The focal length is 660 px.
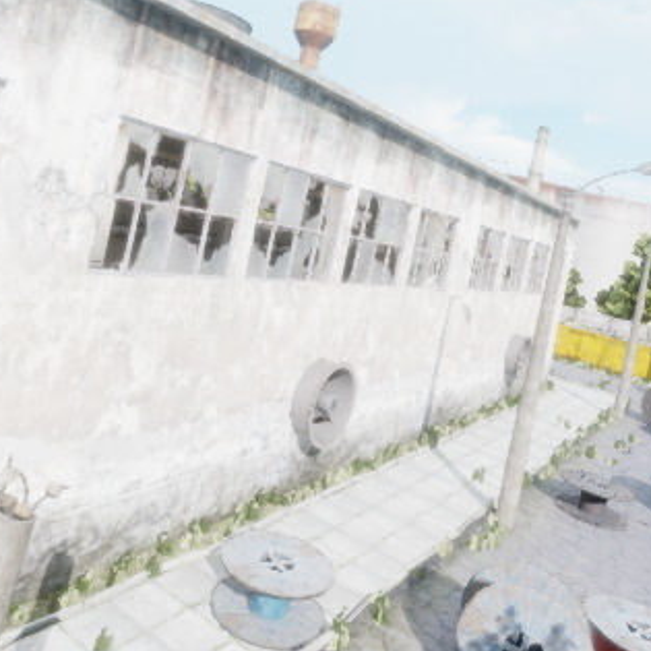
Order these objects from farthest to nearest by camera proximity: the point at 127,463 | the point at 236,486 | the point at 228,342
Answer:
the point at 236,486, the point at 228,342, the point at 127,463

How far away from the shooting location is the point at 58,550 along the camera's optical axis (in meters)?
11.9

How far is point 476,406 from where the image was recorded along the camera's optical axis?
99.4ft

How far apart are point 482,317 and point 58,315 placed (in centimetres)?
2085

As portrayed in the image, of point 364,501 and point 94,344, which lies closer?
point 94,344

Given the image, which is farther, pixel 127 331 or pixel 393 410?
pixel 393 410

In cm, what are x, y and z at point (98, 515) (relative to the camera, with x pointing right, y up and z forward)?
(-404, -320, 1244)

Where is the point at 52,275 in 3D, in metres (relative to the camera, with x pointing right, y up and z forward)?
(-4.19, 0.81, 10.02)

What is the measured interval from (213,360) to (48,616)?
5.06 meters

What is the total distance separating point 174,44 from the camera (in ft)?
34.6

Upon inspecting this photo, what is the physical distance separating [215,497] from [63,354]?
5.94 meters

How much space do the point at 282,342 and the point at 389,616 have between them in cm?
584

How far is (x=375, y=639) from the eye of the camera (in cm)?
1305

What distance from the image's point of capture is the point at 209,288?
43.3 ft

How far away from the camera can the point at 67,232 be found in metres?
9.98

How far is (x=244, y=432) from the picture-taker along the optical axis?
15.6 m

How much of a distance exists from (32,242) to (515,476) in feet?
46.8

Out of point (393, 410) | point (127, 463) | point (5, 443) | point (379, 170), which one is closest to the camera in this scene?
point (5, 443)

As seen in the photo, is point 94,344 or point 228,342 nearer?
point 94,344

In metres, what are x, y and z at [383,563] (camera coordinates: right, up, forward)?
(1.21, -4.92, 15.76)

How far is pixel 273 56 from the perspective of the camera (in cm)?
1212

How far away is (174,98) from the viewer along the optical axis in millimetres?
10918

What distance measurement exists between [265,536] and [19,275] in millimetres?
7038
